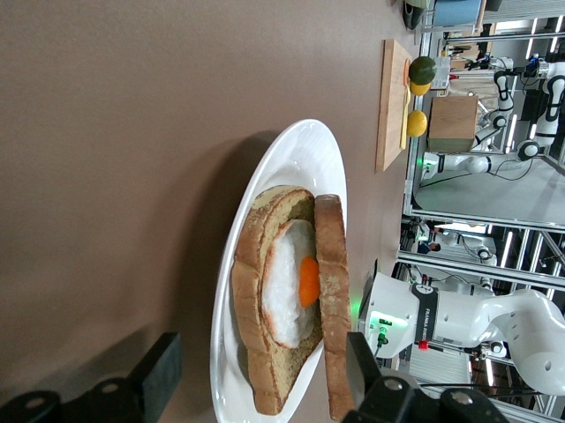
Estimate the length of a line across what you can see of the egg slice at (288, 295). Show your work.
Real span ≈ 8.4 cm
Opposite edges: (284, 346), (295, 220)
Span in pixels = sqrt((295 - 284)^2 + (346 - 220)^2) = 126 px
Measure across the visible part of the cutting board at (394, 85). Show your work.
Real span ≈ 23.6 cm
Opposite edges: (389, 164), (398, 43)
Span in pixels = sqrt((398 - 389)^2 + (164 - 43)^2) = 121 px
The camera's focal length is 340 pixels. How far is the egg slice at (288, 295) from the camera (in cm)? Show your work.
Distance from the camera = focal length * real span / span in pixels = 340 * 8.4 / 126 = 22.7 cm
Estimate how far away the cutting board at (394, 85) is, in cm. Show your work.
Distance from the camera = focal length * real span / span in pixels = 340 * 23.6 / 121 = 66.3 cm
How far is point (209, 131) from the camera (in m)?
0.179
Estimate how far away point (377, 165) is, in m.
0.678
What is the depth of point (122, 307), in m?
0.140
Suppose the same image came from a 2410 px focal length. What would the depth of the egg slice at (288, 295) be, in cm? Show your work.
Distance from the camera = focal length * real span / span in pixels = 2410 * 8.4 / 126 = 160.7 cm
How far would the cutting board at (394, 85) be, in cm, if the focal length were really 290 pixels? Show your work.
Distance from the camera = focal length * real span / span in pixels = 290 * 23.6 / 121 = 56.6 cm
